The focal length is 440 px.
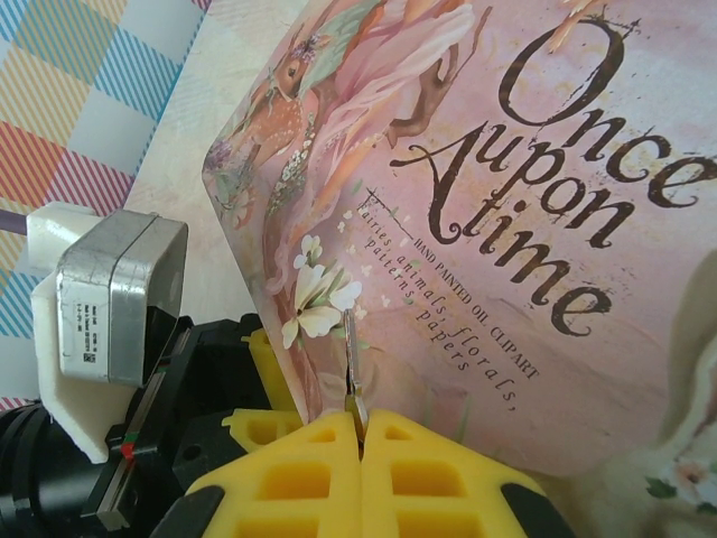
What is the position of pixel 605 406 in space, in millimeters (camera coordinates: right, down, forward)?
(48, 26, 83)

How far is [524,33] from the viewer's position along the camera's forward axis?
0.108 m

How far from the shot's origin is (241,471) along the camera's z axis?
2.69 inches

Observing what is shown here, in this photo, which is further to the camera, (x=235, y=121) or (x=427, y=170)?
(x=235, y=121)

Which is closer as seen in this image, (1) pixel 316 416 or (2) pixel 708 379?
(2) pixel 708 379

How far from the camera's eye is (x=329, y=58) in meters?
0.166

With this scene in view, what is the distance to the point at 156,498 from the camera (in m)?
0.142

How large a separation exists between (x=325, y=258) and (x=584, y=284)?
7.2 cm

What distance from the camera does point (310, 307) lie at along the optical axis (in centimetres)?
13.3

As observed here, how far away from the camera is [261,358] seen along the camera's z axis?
0.180 metres

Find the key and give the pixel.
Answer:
(352,359)

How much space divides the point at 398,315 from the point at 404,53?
0.083 metres

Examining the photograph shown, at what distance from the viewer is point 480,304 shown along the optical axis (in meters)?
0.107

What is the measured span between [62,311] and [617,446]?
133mm

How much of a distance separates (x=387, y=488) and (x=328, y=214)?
0.303 feet

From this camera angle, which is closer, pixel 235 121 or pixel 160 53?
pixel 235 121

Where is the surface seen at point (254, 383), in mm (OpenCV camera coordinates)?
(-42, 48, 188)

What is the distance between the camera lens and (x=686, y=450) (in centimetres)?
7.1
